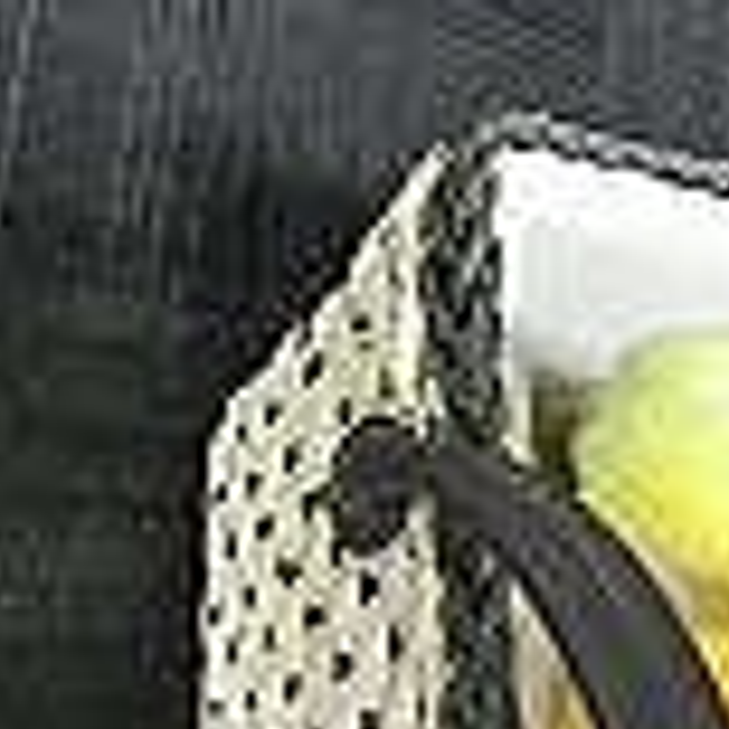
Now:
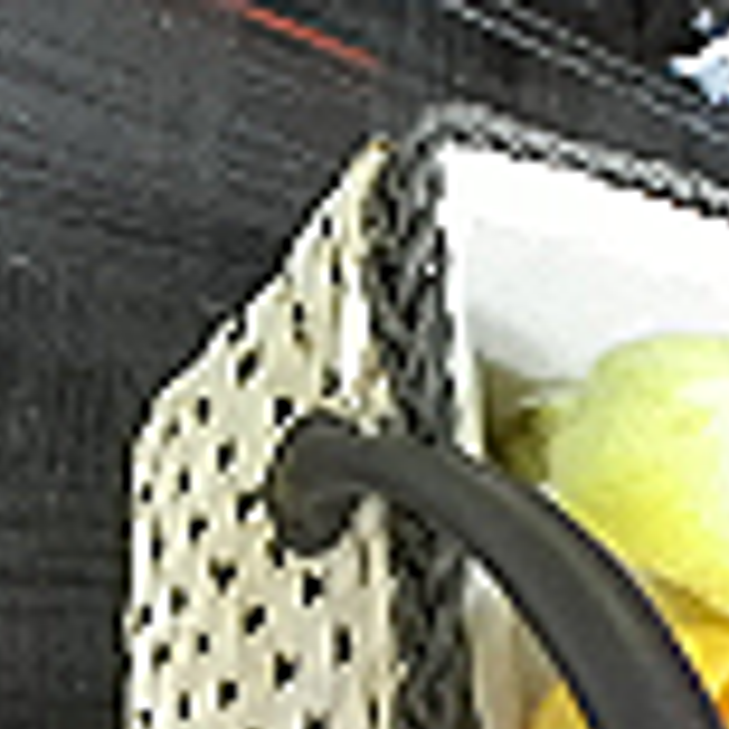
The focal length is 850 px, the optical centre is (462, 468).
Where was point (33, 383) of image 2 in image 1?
[146, 120]
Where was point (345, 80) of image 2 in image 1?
out of view
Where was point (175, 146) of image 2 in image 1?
out of view
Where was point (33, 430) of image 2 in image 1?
[146, 199]
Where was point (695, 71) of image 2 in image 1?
out of view
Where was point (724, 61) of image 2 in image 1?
out of view
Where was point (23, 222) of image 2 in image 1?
out of view
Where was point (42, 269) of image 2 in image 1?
out of view
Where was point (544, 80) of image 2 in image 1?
out of view
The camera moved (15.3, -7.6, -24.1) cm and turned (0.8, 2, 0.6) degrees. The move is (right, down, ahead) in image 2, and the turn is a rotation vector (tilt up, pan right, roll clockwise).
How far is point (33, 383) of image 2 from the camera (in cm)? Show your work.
In image 1: (146, 120)
Lens distortion: small
Corrected for the turn = (146, 120) rotated by (-0.8, -2, -0.6) degrees = (110, 133)
Parallax in y = 133 - 383 = -250 px
Pixels from centre = 133 - 468 = -335 px
Depth = (focal length × move down - pixels from centre × move ahead) / parallax = (850 × (-7.6) - (-335) × (-24.1)) / (-250) = (-6460 - 8073.5) / (-250) = -14533.5 / (-250) = 58.1 cm
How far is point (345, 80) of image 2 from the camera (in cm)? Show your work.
In image 1: out of view, so can't triangulate
Depth ≈ 74.5 cm
